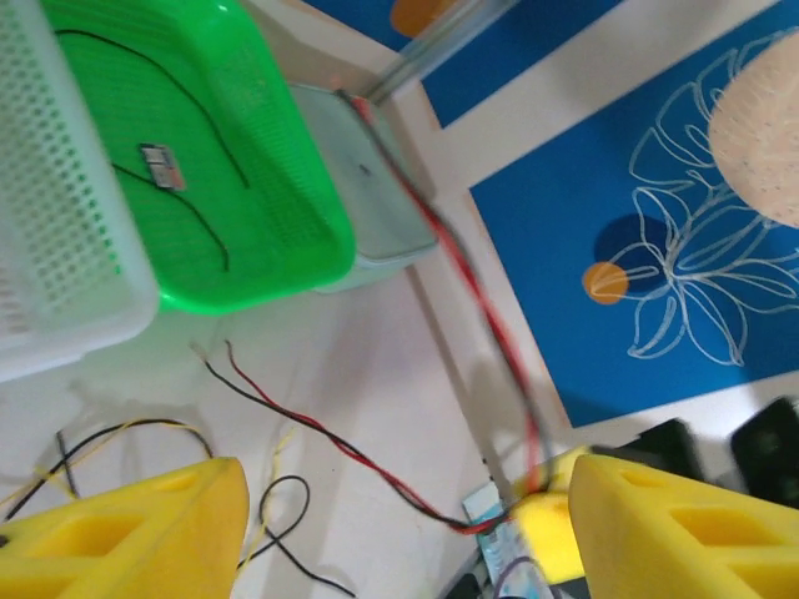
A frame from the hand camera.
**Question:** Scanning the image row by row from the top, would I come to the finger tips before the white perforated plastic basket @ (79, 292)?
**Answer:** no

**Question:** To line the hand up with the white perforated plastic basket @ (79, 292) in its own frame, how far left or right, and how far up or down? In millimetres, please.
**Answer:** 239 millimetres to the left, 79 millimetres down

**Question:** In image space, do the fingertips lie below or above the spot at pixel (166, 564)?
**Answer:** above

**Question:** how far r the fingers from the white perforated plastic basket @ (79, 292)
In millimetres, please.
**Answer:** 358 millimetres

